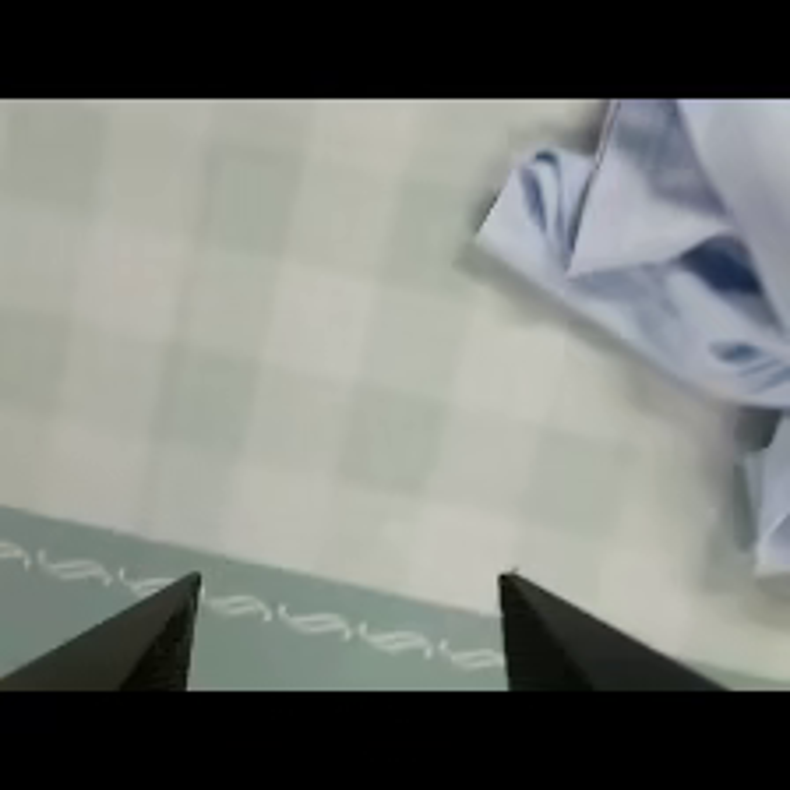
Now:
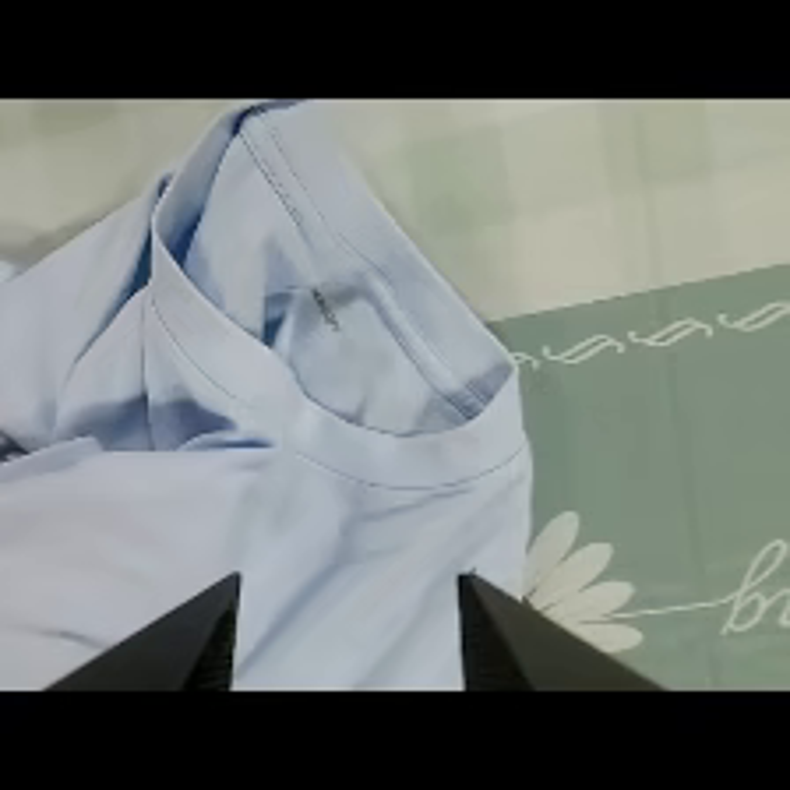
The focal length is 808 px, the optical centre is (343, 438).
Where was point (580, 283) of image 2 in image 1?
out of view
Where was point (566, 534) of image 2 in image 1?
out of view
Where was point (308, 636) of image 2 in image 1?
out of view
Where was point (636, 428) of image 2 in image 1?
out of view
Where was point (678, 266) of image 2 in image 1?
out of view
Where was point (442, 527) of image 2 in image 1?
out of view
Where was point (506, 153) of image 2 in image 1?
out of view
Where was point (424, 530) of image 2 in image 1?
out of view
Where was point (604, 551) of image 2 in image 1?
out of view
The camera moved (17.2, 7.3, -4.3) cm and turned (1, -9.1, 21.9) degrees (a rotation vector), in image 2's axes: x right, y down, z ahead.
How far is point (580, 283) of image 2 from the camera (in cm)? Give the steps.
Same point in image 1: out of view, so can't triangulate
Depth by eye ~ 34.1 cm
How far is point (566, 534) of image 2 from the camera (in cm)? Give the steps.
Same point in image 1: out of view, so can't triangulate
Depth by eye ~ 35.4 cm
